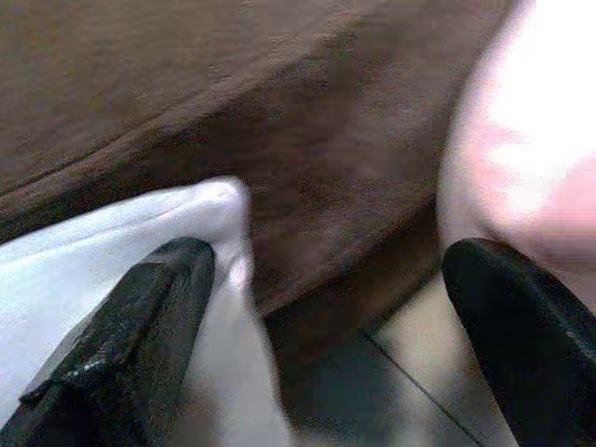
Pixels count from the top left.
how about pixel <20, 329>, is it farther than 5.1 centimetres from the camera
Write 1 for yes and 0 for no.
1
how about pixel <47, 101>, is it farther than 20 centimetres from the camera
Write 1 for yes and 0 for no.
0
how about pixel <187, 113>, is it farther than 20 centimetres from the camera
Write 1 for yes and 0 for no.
0
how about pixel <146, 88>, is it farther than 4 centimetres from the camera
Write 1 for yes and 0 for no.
1
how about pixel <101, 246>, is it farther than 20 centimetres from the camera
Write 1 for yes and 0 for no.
0
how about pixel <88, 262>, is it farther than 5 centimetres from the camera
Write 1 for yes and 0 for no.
1
